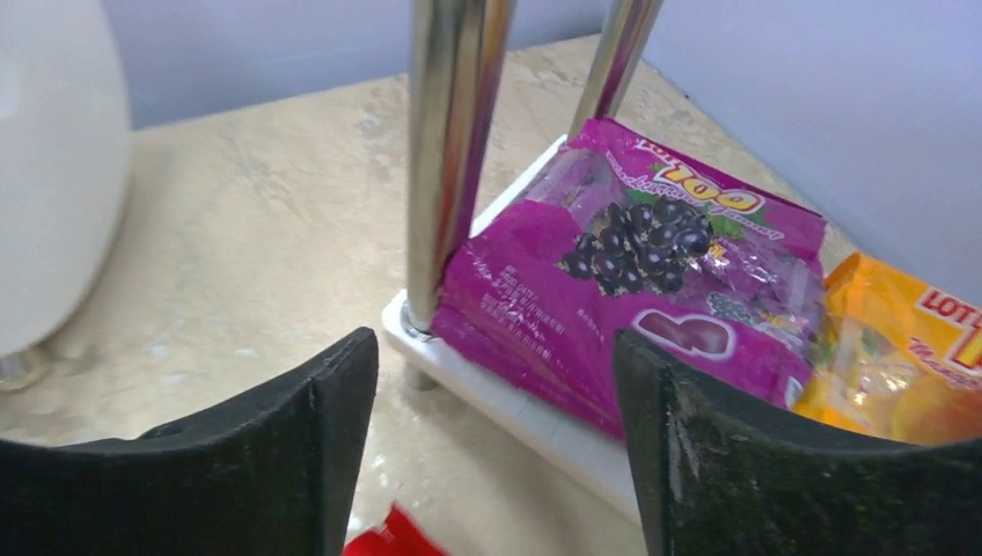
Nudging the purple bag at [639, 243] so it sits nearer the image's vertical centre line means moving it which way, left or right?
left

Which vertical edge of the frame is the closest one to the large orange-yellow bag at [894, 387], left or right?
right

